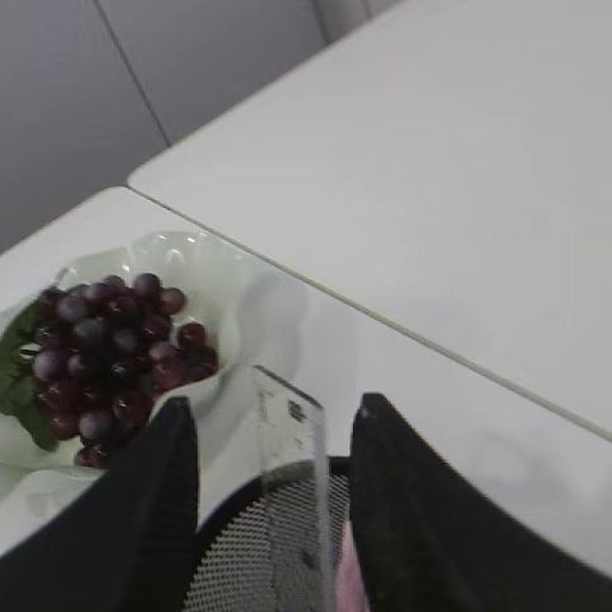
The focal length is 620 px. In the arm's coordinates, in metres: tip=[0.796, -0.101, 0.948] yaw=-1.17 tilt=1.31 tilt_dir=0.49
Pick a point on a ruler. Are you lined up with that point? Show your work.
Ruler: pixel (293, 466)
Going straight down, the gripper lands at: (351, 570)
Offset right in the picture ≈ -0.008 m
Offset up in the picture ≈ 0.020 m
Picture right, in the arm's axes = (cos(yaw), sin(yaw)) = (cos(-1.17), sin(-1.17)) = (0.390, -0.921)
Picture up, in the arm's axes = (-sin(yaw), cos(yaw)) = (0.921, 0.390)
Move = offset right × picture right + offset up × picture up = -0.008 × (0.390, -0.921) + 0.020 × (0.921, 0.390) = (0.015, 0.015) m
Goal = tip + move = (0.796, -0.101) + (0.015, 0.015) = (0.811, -0.086) m
Length of the move = √(0.015² + 0.015²) = 0.021 m
Lined up (within 0.02 m)? 0.021 ≥ 0.02, so no
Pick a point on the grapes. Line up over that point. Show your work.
Grapes: pixel (109, 355)
Going straight down, the gripper lands at: (351, 570)
Offset right in the picture ≈ -0.142 m
Offset up in the picture ≈ 0.182 m
Picture right, in the arm's axes = (cos(yaw), sin(yaw)) = (cos(-1.17), sin(-1.17)) = (0.390, -0.921)
Picture up, in the arm's axes = (-sin(yaw), cos(yaw)) = (0.921, 0.390)
Move = offset right × picture right + offset up × picture up = -0.142 × (0.390, -0.921) + 0.182 × (0.921, 0.390) = (0.112, 0.202) m
Goal = tip + move = (0.796, -0.101) + (0.112, 0.202) = (0.908, 0.101) m
Length of the move = √(0.112² + 0.202²) = 0.231 m
Already lined up (within 0.02 m)? 0.231 ≥ 0.02, so no
